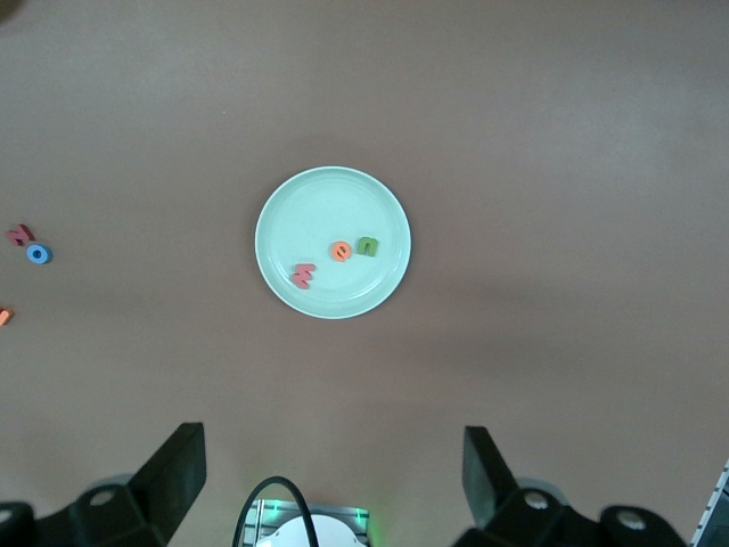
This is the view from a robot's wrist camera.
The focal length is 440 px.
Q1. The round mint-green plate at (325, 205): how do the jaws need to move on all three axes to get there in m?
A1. left: 0.039; up: 0.102; forward: 0.420

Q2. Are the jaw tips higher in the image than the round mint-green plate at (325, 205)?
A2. no

